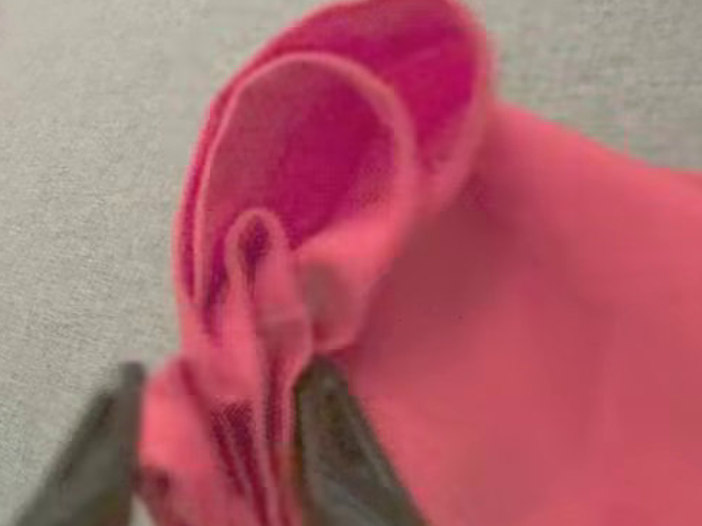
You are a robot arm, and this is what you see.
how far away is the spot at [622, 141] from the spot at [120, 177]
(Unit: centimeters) The 3D distance between the spot at [120, 177] and the spot at [622, 141] comes to 17.3 centimeters.
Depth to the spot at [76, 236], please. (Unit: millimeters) In camera coordinates, the spot at [76, 236] has a depth of 261 millimeters.
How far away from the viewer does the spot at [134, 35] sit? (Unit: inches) Looking through the camera, the spot at [134, 35] is about 12.6 inches away.
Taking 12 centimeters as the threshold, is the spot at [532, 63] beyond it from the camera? Yes.
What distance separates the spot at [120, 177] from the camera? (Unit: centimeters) In camera coordinates, the spot at [120, 177] has a depth of 26.5 centimeters.
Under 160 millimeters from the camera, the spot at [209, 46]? No.
